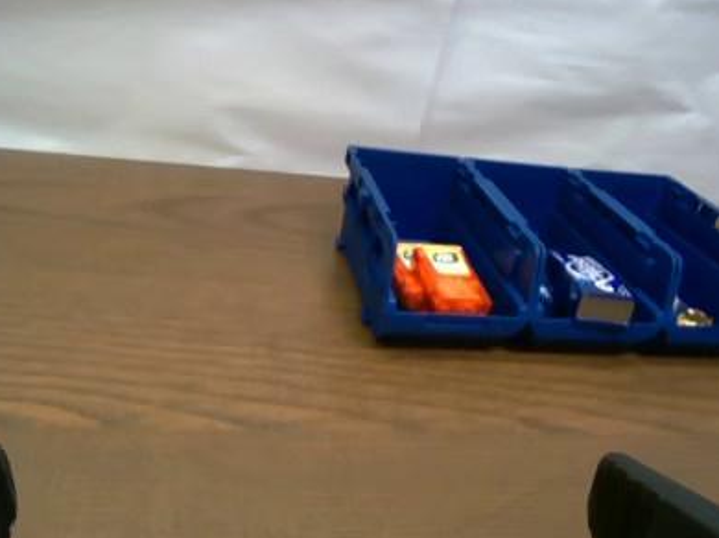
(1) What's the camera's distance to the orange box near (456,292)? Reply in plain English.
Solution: The camera is 0.385 m from the orange box near (456,292).
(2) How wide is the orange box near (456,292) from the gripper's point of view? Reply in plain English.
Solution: Just about 0.040 m.
